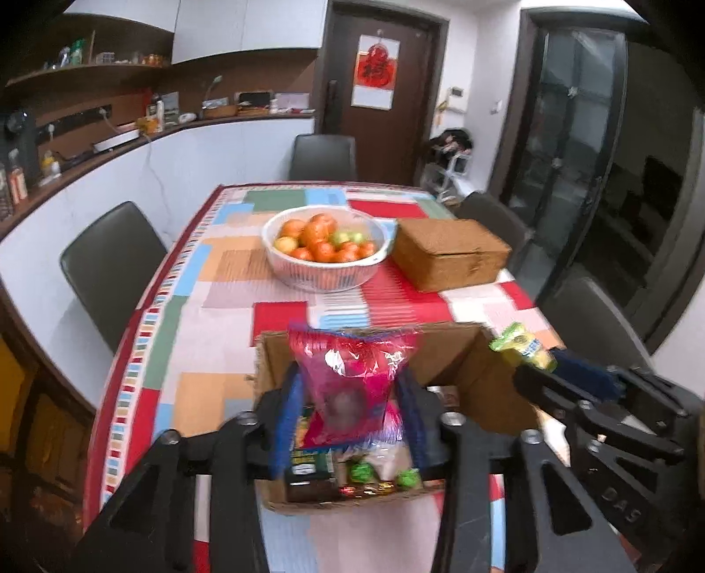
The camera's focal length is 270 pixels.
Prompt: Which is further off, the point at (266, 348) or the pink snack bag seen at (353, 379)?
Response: the point at (266, 348)

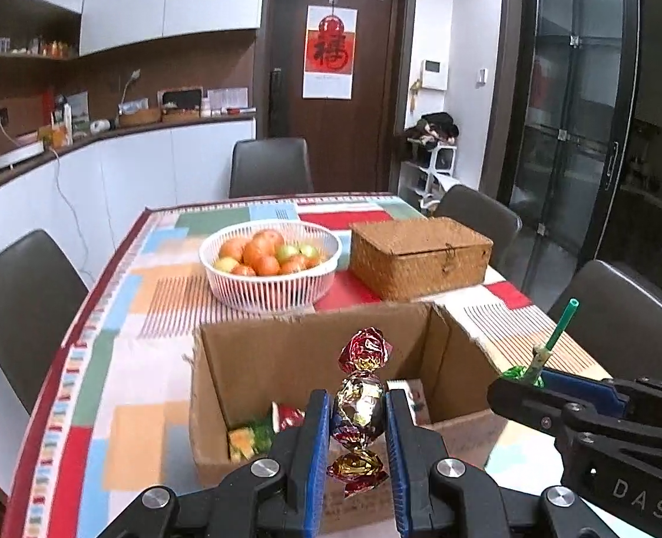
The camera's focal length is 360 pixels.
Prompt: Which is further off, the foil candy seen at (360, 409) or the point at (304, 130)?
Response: the point at (304, 130)

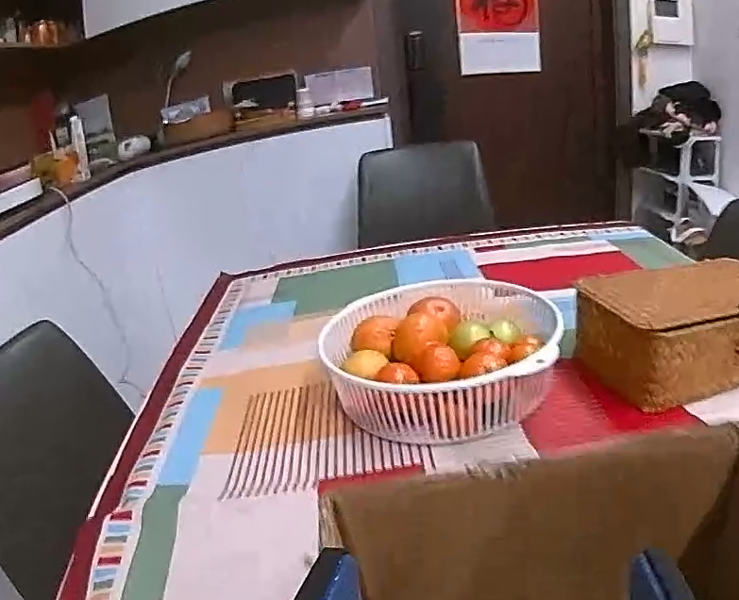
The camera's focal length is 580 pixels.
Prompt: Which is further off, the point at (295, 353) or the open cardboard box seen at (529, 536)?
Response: the point at (295, 353)

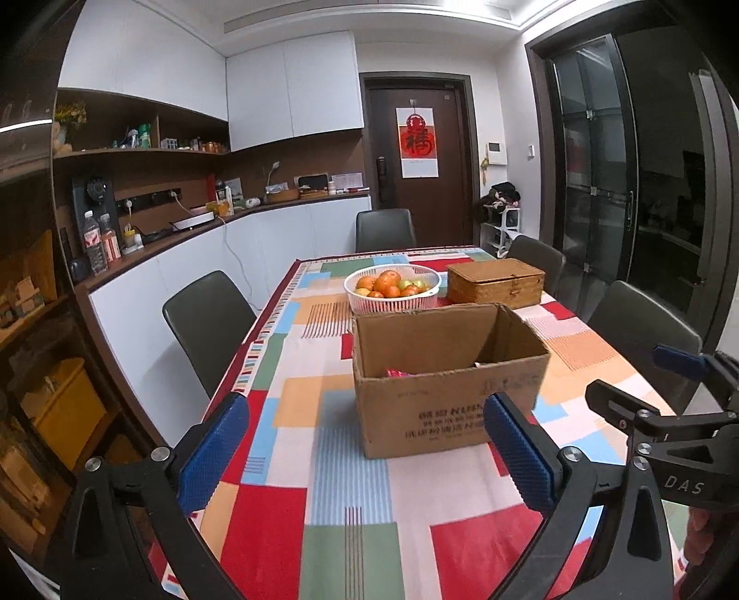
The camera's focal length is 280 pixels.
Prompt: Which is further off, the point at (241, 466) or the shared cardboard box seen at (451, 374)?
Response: the point at (241, 466)

